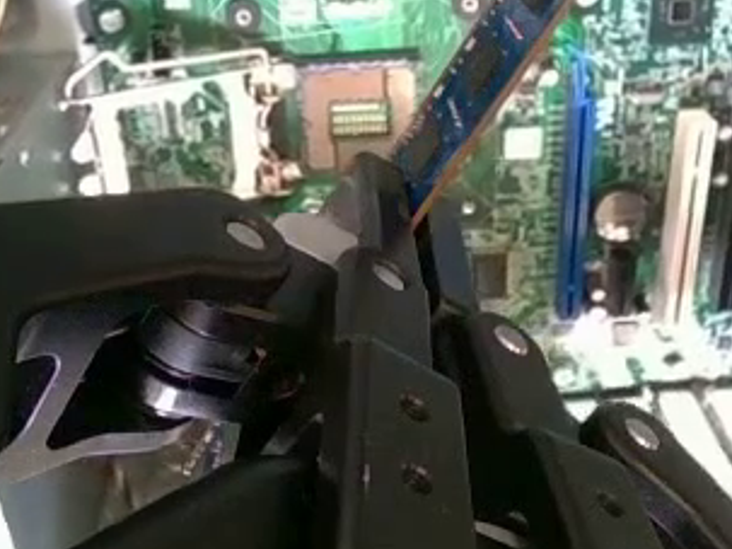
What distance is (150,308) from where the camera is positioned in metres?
0.101

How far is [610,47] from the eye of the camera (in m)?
0.325

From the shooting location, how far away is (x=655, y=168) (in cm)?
34.9

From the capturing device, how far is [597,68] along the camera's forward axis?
33.0cm

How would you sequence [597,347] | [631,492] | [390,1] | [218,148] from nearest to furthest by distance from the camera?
[631,492], [390,1], [218,148], [597,347]

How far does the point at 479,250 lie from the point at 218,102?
0.112 metres

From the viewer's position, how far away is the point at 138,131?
33.1 centimetres

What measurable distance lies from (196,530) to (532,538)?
0.033m

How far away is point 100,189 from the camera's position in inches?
12.63

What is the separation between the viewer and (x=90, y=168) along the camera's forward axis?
12.27 inches

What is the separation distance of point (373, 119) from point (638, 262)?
119mm

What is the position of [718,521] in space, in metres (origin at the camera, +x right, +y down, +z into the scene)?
(0.039, 0.027, 0.105)

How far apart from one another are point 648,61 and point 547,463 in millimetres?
264

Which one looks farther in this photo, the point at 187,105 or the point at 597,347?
the point at 597,347

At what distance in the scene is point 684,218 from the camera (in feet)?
1.133

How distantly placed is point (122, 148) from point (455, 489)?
260mm

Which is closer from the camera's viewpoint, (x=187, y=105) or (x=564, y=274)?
(x=187, y=105)

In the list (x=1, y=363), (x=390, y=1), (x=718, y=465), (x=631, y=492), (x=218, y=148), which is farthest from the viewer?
(x=718, y=465)

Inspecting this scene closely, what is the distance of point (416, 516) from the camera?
0.079 m

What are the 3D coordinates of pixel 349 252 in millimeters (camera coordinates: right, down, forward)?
(-2, -3, 128)

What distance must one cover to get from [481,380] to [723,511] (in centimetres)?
3.1

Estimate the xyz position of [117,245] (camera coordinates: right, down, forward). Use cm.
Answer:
(-2.5, -0.3, 9.7)

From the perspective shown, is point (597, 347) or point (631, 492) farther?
point (597, 347)
